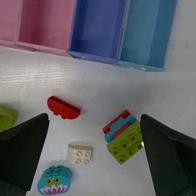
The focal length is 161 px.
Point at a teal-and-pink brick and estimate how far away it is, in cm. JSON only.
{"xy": [53, 179], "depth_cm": 30.1}
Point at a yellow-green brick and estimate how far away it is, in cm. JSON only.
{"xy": [127, 143], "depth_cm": 23.3}
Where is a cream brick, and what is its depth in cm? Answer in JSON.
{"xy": [80, 152], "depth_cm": 30.9}
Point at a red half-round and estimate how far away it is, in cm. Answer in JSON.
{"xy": [62, 108], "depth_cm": 28.5}
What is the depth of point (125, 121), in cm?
27.8
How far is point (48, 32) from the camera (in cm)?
29.2
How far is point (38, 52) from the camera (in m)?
0.298
